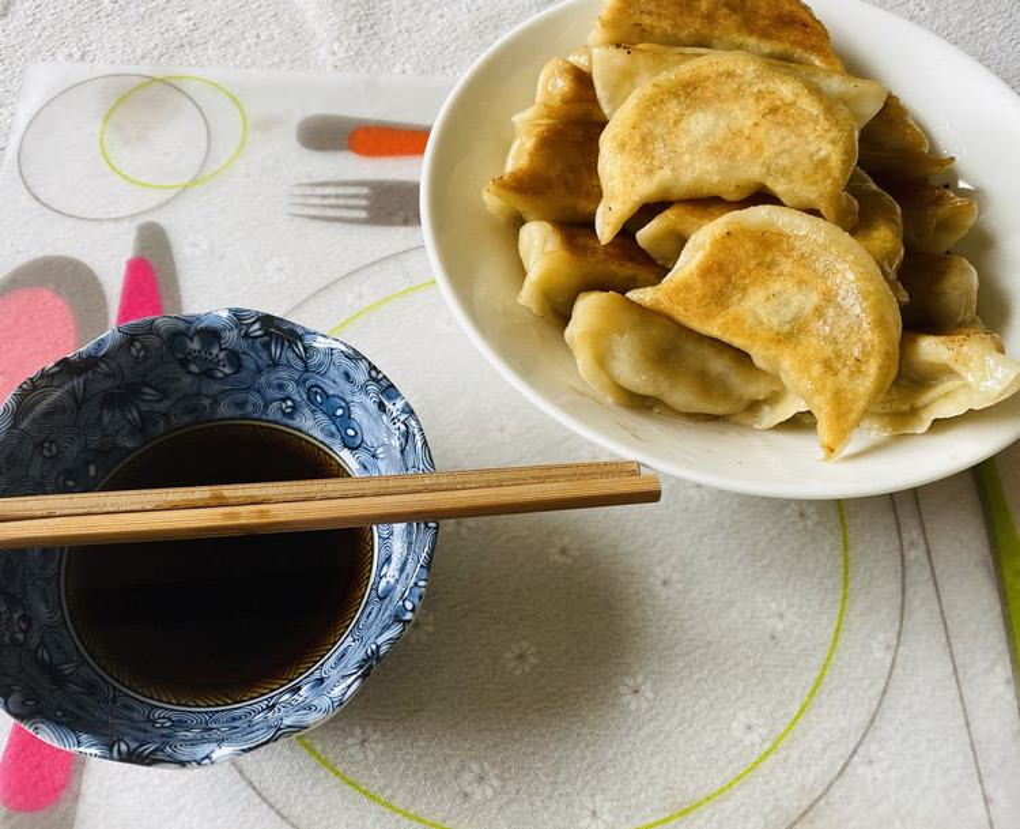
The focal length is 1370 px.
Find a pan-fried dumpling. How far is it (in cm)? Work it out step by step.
Location: (658, 60)
Opposite edges: (590, 66), (887, 93)
Size in pixels = √((887 - 590)² + (93 - 66)²) = 298 px
Physical size ≈ 9.2 cm
Depth = focal length · physical size / size in pixels = 1370 · 9.2 / 298 = 42.3 cm
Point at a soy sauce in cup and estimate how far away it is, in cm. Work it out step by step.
Location: (218, 580)
Opposite edges: (101, 670), (346, 474)
Size in pixels = √((346 - 101)² + (670 - 474)²) = 314 px
Physical size ≈ 9.0 cm
Depth = focal length · physical size / size in pixels = 1370 · 9.0 / 314 = 39.3 cm
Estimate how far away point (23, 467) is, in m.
0.388
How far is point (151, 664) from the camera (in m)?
0.382
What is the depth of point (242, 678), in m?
0.379
